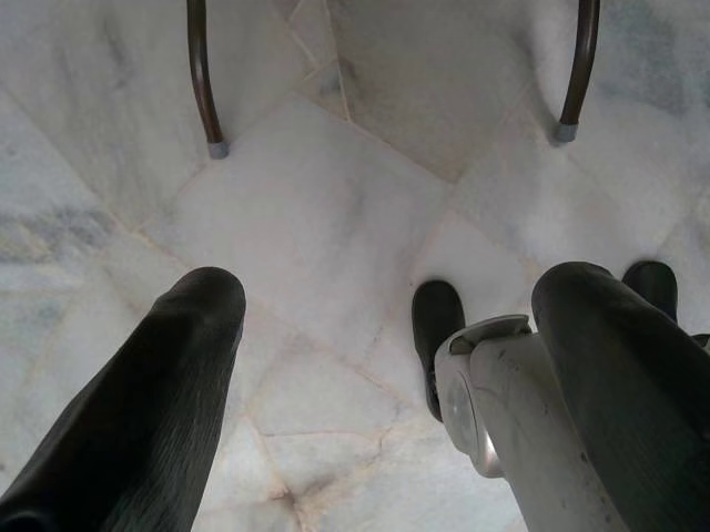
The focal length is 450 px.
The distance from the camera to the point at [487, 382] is 229 mm.
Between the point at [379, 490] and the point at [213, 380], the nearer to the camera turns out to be the point at [213, 380].
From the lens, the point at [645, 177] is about 555 mm away.
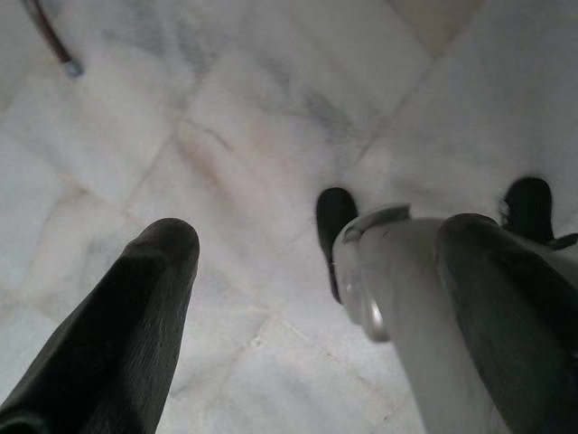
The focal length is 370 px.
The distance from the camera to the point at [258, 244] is 588 mm.
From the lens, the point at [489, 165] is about 548 mm away.
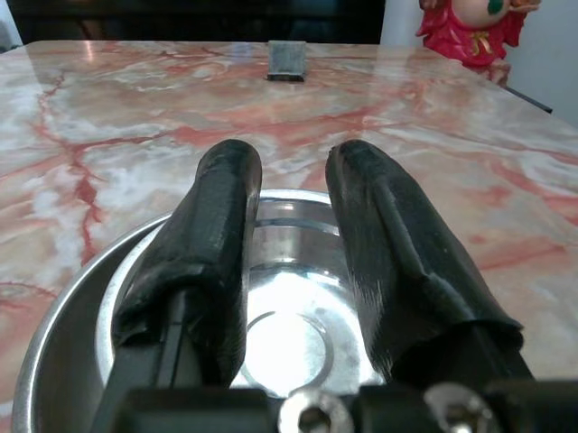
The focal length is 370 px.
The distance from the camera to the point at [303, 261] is 199 mm.
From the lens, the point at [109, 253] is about 182 mm away.
